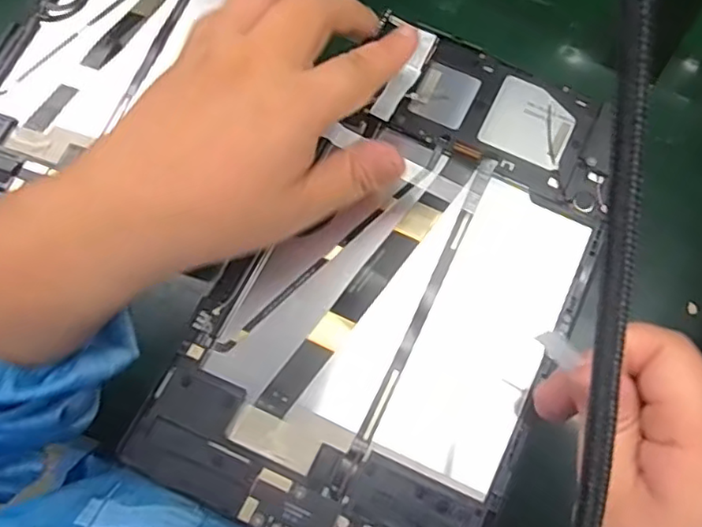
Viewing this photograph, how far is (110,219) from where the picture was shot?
0.227 metres

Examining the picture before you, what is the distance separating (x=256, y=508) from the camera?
25.3 centimetres

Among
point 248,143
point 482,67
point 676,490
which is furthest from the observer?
point 482,67

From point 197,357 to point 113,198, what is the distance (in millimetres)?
79

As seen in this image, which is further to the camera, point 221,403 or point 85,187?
point 221,403

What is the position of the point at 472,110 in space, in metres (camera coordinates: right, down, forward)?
(0.061, -0.076, 0.289)

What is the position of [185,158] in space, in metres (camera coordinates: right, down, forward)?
(-0.054, -0.037, 0.224)

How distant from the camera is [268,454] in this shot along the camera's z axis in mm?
260

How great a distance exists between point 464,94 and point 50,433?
0.240 m

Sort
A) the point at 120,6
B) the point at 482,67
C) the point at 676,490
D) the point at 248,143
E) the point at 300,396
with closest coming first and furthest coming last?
the point at 676,490
the point at 248,143
the point at 300,396
the point at 482,67
the point at 120,6

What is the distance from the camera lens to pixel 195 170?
0.734 ft

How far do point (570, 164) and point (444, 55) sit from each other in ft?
0.278

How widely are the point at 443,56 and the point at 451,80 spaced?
0.050ft

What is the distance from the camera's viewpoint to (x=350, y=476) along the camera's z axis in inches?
9.90

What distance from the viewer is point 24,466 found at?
0.319 meters

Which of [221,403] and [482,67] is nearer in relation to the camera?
[221,403]

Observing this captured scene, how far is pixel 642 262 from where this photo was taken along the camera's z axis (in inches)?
14.48

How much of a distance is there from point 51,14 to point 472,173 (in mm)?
295

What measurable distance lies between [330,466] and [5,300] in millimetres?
130

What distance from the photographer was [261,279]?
284 millimetres

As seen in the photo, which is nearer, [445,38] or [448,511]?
[448,511]

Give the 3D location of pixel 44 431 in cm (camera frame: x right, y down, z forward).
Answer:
(-12.4, 7.0, 29.4)

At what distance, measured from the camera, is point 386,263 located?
0.899ft
